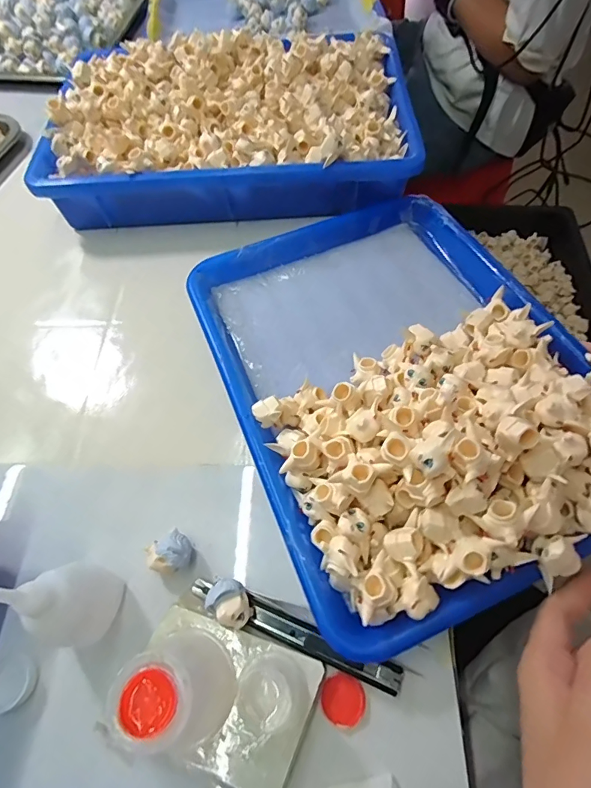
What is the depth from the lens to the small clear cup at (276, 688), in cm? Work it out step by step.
Edges: (272, 651), (272, 734)
Real span parallel to the image plane ≈ 4.5 cm
Span in pixels = 734 − 651 = 83 px
Focal length ≈ 440 px
Depth = focal length × real span / span in pixels = 440 × 4.5 / 83 = 23.9 cm
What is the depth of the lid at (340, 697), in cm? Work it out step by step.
Edges: (343, 672), (343, 728)
Real span parallel to the image plane ≈ 3.2 cm
Span in pixels = 728 − 672 = 56 px
Depth = focal length × real span / span in pixels = 440 × 3.2 / 56 = 25.1 cm
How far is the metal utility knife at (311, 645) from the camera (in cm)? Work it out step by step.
Edges: (195, 580), (401, 686)
Real span parallel to the image plane ≈ 14.0 cm
Span in pixels = √((401 − 195)² + (686 − 580)²) = 232 px
Depth = focal length × real span / span in pixels = 440 × 14.0 / 232 = 26.6 cm
